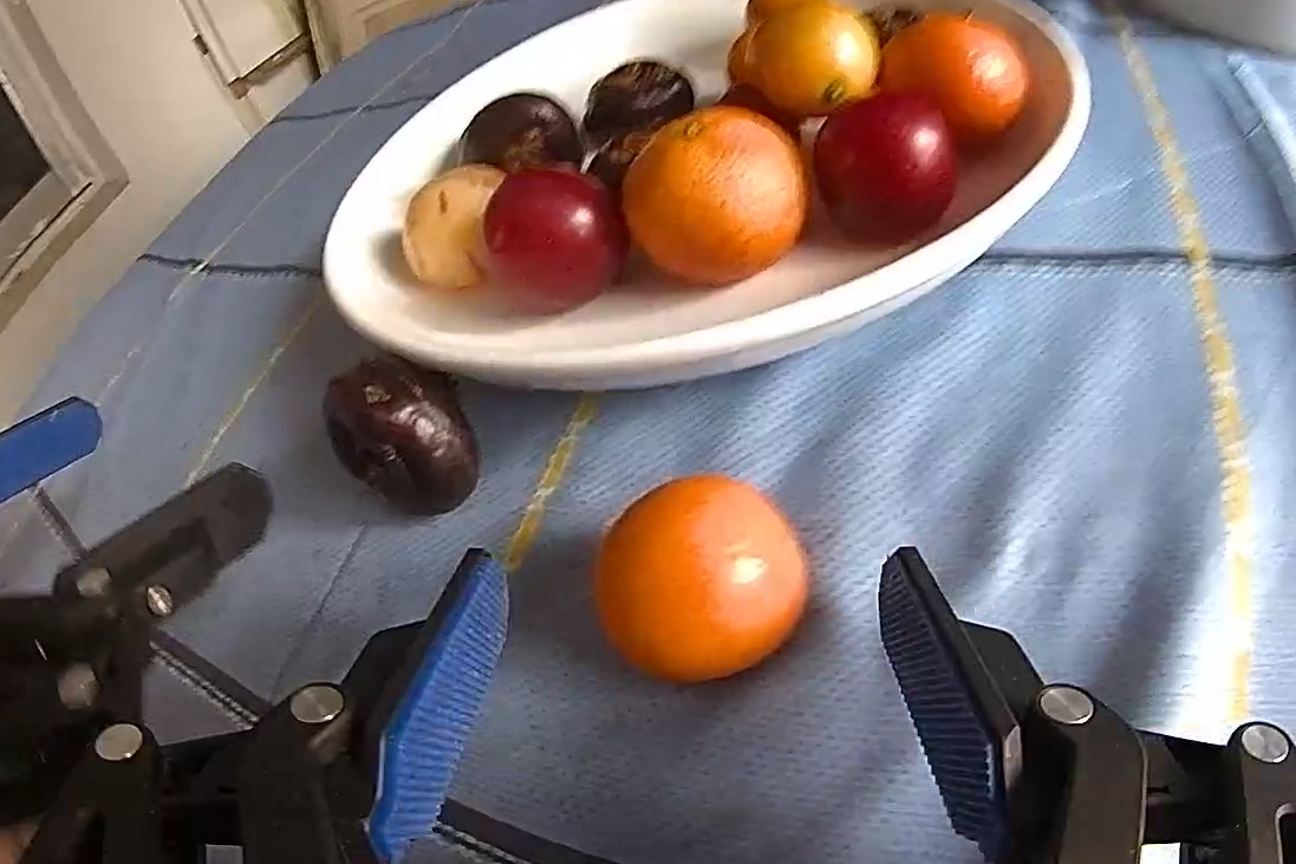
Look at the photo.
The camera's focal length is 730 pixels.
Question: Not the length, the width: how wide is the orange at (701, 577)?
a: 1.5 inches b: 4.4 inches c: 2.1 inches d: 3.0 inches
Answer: a

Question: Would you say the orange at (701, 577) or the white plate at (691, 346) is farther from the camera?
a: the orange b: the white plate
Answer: b

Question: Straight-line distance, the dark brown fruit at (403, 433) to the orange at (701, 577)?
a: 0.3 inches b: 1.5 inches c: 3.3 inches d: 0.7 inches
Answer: c

